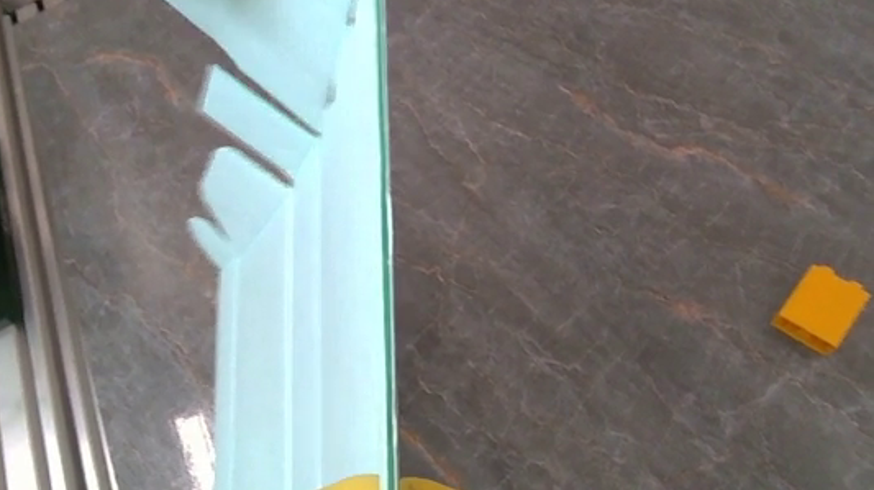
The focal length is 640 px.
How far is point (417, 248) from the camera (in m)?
0.429
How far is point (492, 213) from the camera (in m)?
0.429
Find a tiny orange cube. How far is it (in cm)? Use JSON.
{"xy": [823, 307], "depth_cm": 34.8}
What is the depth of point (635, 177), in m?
0.420
